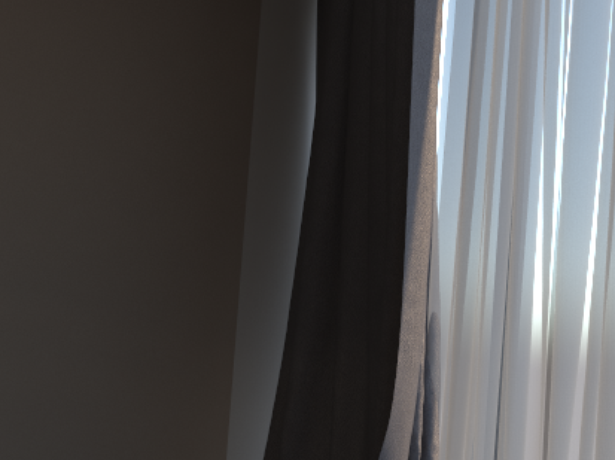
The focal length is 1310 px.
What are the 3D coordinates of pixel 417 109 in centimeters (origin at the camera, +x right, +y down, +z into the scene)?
(29, -31, 340)

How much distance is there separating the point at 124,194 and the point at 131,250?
0.73ft

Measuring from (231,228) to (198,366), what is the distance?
0.56 m

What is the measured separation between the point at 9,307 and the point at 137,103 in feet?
3.01

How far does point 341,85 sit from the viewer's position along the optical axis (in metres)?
4.41

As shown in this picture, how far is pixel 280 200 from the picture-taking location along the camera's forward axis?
532 centimetres

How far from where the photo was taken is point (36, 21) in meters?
5.27

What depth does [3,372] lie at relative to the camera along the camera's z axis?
16.8 feet

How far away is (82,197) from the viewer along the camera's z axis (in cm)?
523

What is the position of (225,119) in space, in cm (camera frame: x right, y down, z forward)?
(-31, -43, 533)

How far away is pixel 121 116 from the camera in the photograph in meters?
5.27

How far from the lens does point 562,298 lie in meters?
2.54

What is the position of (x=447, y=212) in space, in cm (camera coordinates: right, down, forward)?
(39, -5, 363)

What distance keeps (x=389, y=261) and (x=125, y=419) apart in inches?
77.8

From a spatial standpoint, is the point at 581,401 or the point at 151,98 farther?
the point at 151,98

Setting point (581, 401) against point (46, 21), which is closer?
point (581, 401)

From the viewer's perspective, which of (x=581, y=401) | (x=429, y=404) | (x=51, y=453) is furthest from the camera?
(x=51, y=453)

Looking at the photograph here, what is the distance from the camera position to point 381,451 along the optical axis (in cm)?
337

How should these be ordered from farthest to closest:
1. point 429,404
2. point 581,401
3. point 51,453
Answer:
1. point 51,453
2. point 429,404
3. point 581,401

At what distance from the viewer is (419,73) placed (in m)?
3.40

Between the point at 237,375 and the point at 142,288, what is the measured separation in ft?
1.64

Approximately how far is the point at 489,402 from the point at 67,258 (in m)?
2.51
